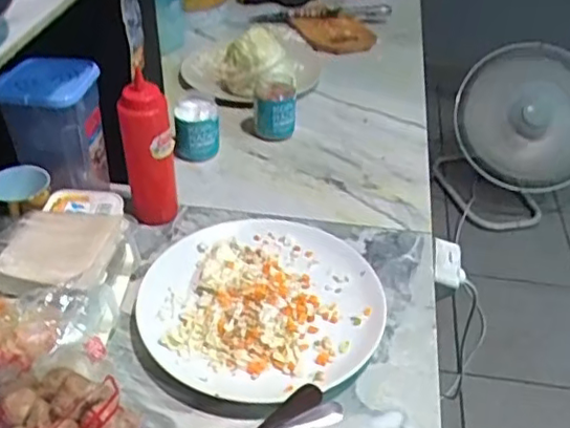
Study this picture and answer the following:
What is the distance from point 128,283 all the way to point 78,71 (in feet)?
0.858

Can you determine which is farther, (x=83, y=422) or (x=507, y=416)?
(x=507, y=416)

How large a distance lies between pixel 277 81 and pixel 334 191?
22.2 cm

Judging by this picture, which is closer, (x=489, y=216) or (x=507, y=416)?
(x=507, y=416)

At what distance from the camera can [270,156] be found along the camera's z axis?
0.995m

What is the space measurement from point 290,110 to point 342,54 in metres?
0.408

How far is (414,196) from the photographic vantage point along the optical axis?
0.926 m

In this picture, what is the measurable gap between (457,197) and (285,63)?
1493 millimetres

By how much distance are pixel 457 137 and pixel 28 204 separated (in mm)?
2240

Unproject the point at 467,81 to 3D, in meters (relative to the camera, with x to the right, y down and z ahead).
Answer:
(0.661, -0.480, 2.363)

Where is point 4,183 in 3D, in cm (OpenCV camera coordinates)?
(-32.3, -3.6, 73.5)

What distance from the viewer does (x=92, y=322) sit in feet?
2.290

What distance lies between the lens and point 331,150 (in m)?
1.014

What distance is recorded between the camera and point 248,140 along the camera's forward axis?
1.017 meters

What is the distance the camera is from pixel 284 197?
933 mm

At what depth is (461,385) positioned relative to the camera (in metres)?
1.750

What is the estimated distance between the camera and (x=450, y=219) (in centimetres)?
237.0

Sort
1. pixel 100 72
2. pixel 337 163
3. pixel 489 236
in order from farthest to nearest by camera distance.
1. pixel 489 236
2. pixel 337 163
3. pixel 100 72

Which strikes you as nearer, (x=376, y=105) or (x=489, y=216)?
(x=376, y=105)

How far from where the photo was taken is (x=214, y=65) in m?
1.180

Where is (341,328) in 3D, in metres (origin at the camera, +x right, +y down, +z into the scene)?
(0.061, 0.124, 0.703)

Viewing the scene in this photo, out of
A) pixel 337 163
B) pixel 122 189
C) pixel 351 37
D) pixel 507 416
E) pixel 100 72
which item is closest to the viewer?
pixel 100 72

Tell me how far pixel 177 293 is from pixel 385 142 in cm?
47.0
